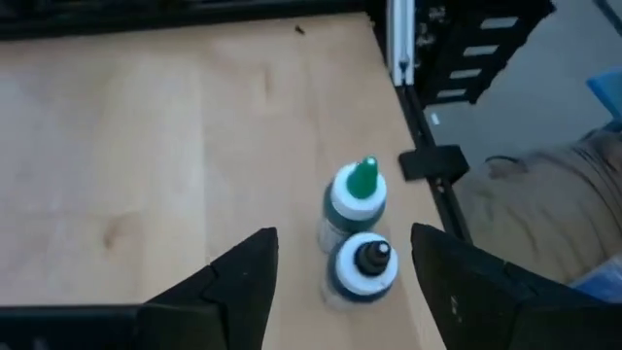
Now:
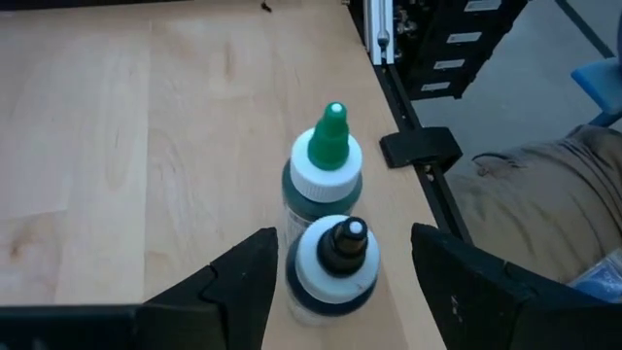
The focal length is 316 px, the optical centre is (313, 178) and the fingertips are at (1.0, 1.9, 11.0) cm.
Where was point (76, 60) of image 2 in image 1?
[140, 82]
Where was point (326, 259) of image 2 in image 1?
[359, 263]
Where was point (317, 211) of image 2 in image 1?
[351, 226]
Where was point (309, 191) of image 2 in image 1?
[346, 212]
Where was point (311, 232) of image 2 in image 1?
[349, 244]
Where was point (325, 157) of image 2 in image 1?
[360, 190]
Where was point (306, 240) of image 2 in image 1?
[345, 249]
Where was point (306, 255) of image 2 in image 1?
[345, 259]
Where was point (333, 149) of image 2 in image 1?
[366, 185]
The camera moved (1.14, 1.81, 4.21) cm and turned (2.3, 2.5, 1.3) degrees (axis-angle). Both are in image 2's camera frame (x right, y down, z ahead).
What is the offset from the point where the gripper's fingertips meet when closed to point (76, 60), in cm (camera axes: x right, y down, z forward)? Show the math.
In image 1: (140, 82)
Lens distortion: small
Without the rotation = (140, 82) rotated by (-2.3, -2.5, -1.3) degrees = (122, 98)
Disparity in x = 122 - 76 = 46 px
Pixels from centre = 122 - 313 = -191 px
Depth = (focal length × move right - pixels from centre × move ahead) / disparity = (316 × 1.14 - (-191) × 4.21) / 46 = (360.24 - (-804.11)) / 46 = 1164.35 / 46 = 25.3 cm
Right of the camera ≈ -19.3 cm
Down from the camera ≈ -9.5 cm
Offset = (right, down, depth) - fingertips = (-19.3, -9.5, 25.3) - (1.0, 1.9, 11.0) = (-20.3, -11.4, 14.3) cm
Would the fingertips close on that exact spot? no
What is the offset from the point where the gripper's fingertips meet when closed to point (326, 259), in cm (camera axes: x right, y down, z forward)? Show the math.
In image 1: (359, 263)
Lens distortion: small
Without the rotation = (359, 263) rotated by (-2.3, -2.5, -1.3) degrees = (348, 275)
Disparity in x = 348 - 326 = 22 px
Pixels from centre = 348 - 313 = 35 px
Depth = (focal length × move right - pixels from centre × move ahead) / disparity = (316 × 1.14 - 35 × 4.21) / 22 = (360.24 - 147.35) / 22 = 212.89 / 22 = 9.7 cm
Right of the camera = (x - centre x) × depth / focal length = (326 - 313) × 9.7 / 316 = 0.4 cm
Down from the camera = (y - centre y) × depth / focal length = (259 - 178) × 9.7 / 316 = 2.5 cm
Offset = (right, down, depth) - fingertips = (0.4, 2.5, 9.7) - (1.0, 1.9, 11.0) = (-0.6, 0.6, -1.3) cm
Would the fingertips close on that exact spot? yes
